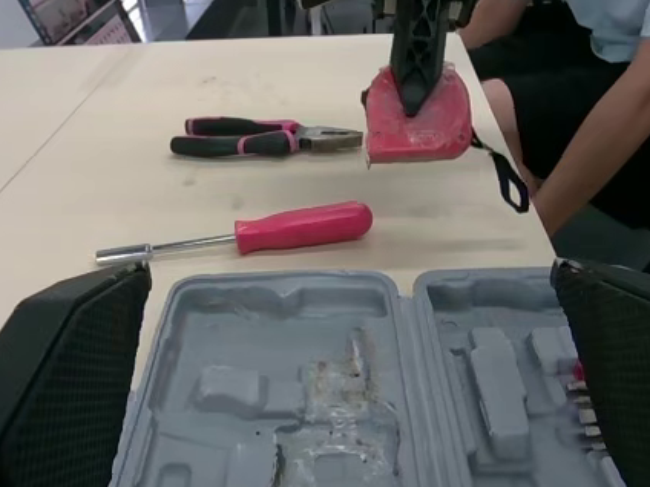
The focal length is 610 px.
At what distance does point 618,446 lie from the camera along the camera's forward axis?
8.5 centimetres

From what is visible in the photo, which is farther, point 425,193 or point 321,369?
point 425,193

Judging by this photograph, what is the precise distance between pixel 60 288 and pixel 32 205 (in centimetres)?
39.8

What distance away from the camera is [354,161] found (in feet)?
1.536

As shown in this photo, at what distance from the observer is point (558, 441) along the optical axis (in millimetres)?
247

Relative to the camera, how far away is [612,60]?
0.881 metres

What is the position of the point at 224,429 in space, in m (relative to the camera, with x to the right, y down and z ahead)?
(-0.043, 0.079, 0.255)

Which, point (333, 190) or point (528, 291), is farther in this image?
point (333, 190)

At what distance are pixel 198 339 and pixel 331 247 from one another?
0.110 m

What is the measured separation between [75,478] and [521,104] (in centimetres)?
89.2

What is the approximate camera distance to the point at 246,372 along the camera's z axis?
10.67 inches

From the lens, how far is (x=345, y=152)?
481 millimetres

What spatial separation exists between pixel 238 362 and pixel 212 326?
0.029m

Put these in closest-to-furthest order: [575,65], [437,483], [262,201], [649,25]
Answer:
[437,483], [262,201], [649,25], [575,65]

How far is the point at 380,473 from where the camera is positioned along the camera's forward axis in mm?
240

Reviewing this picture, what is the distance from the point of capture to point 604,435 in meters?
0.089

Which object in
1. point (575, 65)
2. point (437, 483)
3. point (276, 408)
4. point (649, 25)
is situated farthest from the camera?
point (575, 65)

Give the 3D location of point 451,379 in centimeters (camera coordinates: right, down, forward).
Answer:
(5.5, 5.9, 26.6)

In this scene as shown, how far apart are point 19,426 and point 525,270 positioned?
0.954 feet

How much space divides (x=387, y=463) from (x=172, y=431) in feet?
0.297

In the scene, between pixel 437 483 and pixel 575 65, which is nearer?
pixel 437 483

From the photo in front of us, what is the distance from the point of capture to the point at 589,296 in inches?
3.63

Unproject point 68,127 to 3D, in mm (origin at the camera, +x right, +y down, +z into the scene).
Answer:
(-236, -106, 542)
